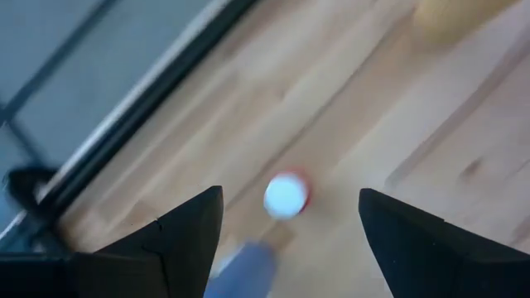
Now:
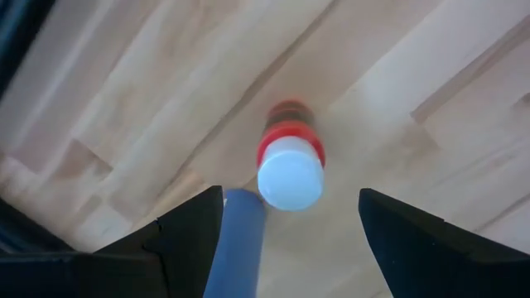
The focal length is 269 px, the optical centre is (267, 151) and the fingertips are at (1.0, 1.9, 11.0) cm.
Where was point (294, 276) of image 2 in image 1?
out of view
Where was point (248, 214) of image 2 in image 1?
[261, 259]
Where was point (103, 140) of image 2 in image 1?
[159, 200]
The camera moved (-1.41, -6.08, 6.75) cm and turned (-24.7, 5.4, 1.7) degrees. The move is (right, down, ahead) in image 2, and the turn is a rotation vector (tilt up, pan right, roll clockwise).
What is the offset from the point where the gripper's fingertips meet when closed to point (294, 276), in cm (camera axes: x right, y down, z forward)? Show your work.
Match in image 1: out of view, so can't triangulate
Estimated depth ≈ 25.1 cm
Right of the camera = (x - centre x) × depth / focal length = (294 - 267) × 25.1 / 269 = 2.5 cm
Down from the camera = (y - centre y) × depth / focal length = (276 - 151) × 25.1 / 269 = 11.7 cm
From the fingertips = (right, down, depth) - fingertips = (2.5, 11.7, 25.1) - (1.0, 1.9, 11.0) = (1.5, 9.8, 14.1) cm
Would closing now pinch that exact spot? no
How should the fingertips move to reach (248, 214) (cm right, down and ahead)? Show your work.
Match in image 1: (261, 259)
Lens distortion: small
Corrected for the turn = (261, 259) rotated by (24.7, -5.4, -1.7) degrees = (238, 138)
Disparity in y = 138 - 214 = -76 px
Pixels from centre = 138 - 151 = -13 px
Depth = (focal length × move down - pixels from centre × move ahead) / disparity = (269 × (-6.08) - (-13) × 6.75) / (-76) = (-1635.52 - (-87.75)) / (-76) = -1547.77 / (-76) = 20.4 cm
Right of the camera = (x - centre x) × depth / focal length = (248 - 267) × 20.4 / 269 = -1.4 cm
Down from the camera = (y - centre y) × depth / focal length = (214 - 151) × 20.4 / 269 = 4.8 cm
From the fingertips = (right, down, depth) - fingertips = (-1.4, 4.8, 20.4) - (1.0, 1.9, 11.0) = (-2.4, 2.9, 9.4) cm
Would closing now pinch that exact spot? no
